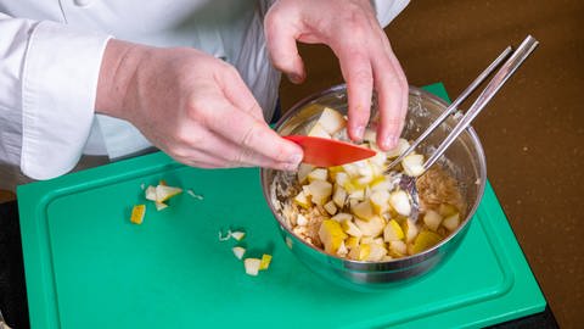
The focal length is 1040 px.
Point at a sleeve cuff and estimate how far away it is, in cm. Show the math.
Position in the image: (59, 98)
Edges: (45, 178), (68, 26)
Size in the image = √((68 − 45)² + (178 − 26)²) = 154 px
Actual size ≈ 13.1 cm
Distance from the camera = focal length × actual size / size in the image = 1040 × 13.1 / 154 = 88.5 cm
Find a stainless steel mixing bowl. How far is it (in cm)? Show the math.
Position in the image: (416, 122)
Edges: (285, 239), (477, 139)
Size in the image = √((477 − 285)² + (239 − 139)²) = 216 px
Actual size ≈ 19.4 cm
Distance from the camera = focal length × actual size / size in the image = 1040 × 19.4 / 216 = 93.4 cm
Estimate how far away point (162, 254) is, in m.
1.012
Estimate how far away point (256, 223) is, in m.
1.022
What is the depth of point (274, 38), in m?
0.906
